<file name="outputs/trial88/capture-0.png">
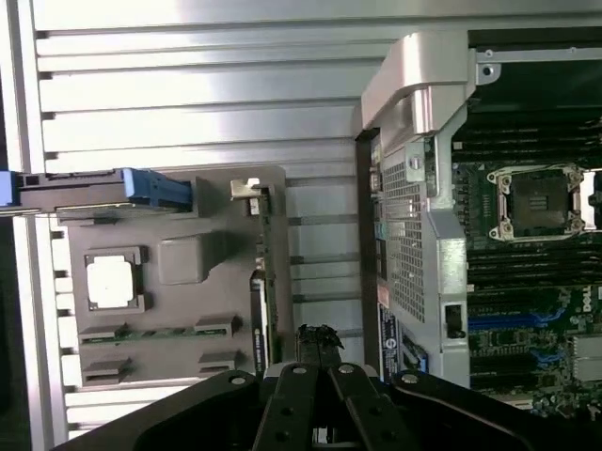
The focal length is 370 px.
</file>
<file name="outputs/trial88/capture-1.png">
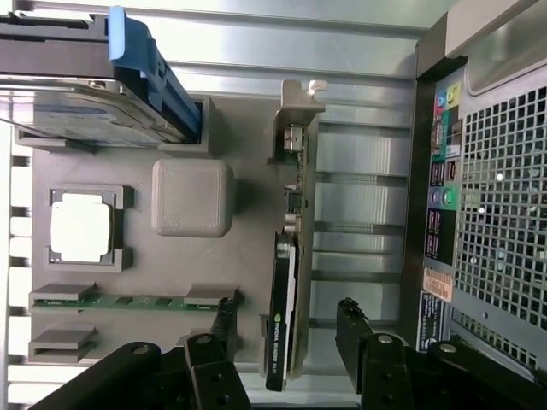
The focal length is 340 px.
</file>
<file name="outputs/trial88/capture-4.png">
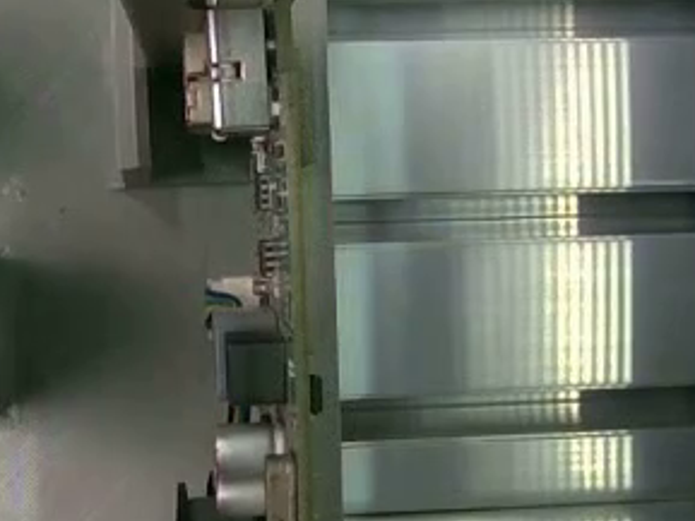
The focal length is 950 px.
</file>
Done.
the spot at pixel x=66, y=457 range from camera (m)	0.175
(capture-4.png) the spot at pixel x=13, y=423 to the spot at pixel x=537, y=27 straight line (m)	0.129
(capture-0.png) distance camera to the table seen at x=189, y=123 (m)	0.373
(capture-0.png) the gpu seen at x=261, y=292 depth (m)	0.298
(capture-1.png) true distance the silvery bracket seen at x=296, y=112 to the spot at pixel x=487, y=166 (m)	0.121
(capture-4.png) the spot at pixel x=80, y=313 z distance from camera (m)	0.175
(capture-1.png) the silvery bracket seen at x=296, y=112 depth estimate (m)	0.150
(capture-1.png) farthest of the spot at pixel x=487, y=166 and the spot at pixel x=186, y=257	spot at pixel x=186, y=257
